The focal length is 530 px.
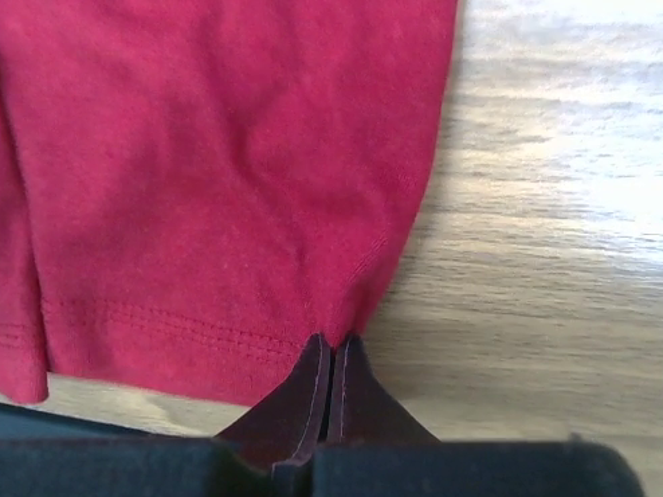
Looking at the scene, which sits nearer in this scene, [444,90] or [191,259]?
[444,90]

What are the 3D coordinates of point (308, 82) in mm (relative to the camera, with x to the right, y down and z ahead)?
(-6, -42, 138)

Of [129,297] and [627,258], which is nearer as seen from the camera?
[627,258]

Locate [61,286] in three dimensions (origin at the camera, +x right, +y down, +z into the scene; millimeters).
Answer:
(-88, 13, 176)

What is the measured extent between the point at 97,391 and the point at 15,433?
5.8cm

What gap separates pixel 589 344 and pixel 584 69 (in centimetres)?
7.1

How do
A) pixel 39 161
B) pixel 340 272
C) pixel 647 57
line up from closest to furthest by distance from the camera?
1. pixel 647 57
2. pixel 340 272
3. pixel 39 161

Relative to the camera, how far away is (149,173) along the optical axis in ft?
0.51

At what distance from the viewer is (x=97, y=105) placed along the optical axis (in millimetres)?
156

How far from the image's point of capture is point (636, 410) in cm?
13.9

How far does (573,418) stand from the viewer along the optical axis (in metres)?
0.14

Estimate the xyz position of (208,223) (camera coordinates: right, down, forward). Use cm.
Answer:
(-3.6, -0.7, 15.7)

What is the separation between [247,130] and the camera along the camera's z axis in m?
0.15

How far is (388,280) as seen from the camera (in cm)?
14.6

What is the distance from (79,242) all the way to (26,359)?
50 mm

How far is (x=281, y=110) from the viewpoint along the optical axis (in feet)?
0.47

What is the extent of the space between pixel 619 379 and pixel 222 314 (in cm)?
11.6

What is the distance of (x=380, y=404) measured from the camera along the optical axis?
92mm

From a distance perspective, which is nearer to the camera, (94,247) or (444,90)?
(444,90)

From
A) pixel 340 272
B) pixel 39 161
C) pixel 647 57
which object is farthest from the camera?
pixel 39 161

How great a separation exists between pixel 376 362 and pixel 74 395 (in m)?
0.12

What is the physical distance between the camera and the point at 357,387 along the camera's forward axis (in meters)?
0.10

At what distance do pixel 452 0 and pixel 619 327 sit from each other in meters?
0.09
